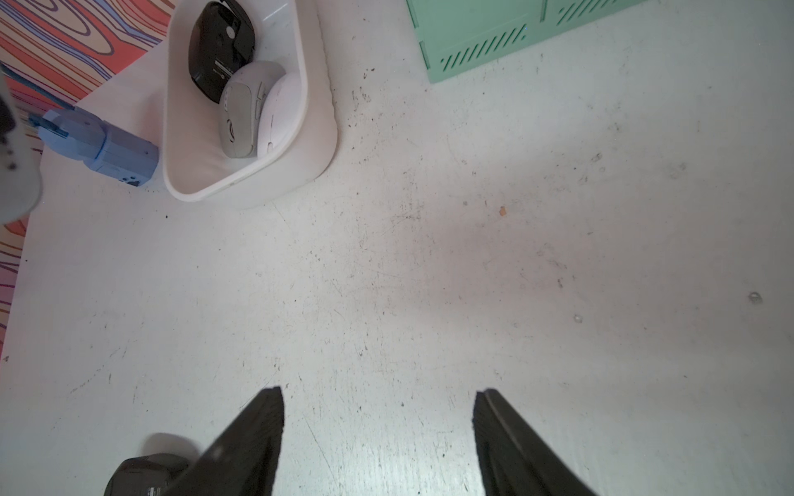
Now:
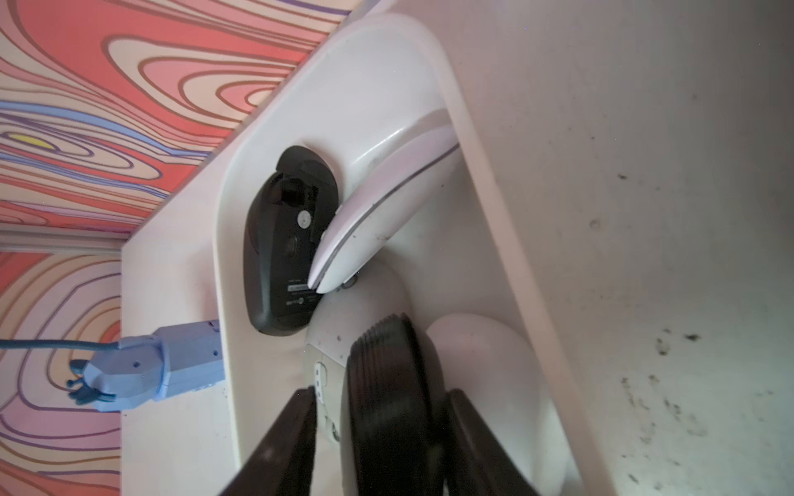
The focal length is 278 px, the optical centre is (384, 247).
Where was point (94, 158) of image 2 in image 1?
[56, 13]
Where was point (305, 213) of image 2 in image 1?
[231, 29]
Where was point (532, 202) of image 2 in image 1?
[343, 38]
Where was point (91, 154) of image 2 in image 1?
[54, 8]
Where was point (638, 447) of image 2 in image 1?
[361, 118]
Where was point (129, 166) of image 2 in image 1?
[85, 33]
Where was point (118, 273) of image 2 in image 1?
[34, 150]
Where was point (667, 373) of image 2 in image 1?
[373, 89]
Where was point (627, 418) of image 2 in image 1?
[359, 110]
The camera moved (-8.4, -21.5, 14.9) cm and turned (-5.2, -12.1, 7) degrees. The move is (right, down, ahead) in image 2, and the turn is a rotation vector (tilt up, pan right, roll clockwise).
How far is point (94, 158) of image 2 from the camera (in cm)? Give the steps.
In image 1: (56, 13)
Lens distortion: small, but non-square pixels can throw off triangulation
Estimated depth ≈ 34.7 cm
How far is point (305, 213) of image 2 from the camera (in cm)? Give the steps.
In image 1: (231, 29)
Lens distortion: small, but non-square pixels can throw off triangulation
Estimated depth ≈ 16.6 cm
